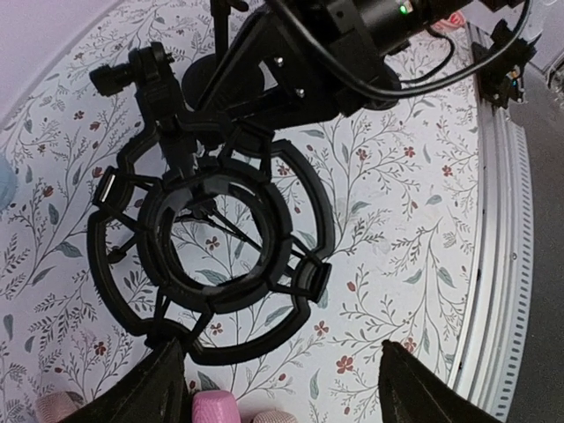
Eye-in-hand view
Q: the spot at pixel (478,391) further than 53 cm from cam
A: no
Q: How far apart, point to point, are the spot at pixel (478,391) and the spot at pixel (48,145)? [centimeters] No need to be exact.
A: approx 64 cm
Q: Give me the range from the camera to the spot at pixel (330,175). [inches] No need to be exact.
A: I'd say 14 in.
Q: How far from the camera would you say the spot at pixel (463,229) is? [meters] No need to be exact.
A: Roughly 0.34 m.
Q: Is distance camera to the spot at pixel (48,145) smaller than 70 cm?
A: yes
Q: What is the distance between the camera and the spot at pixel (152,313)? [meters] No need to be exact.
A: Around 0.27 m.
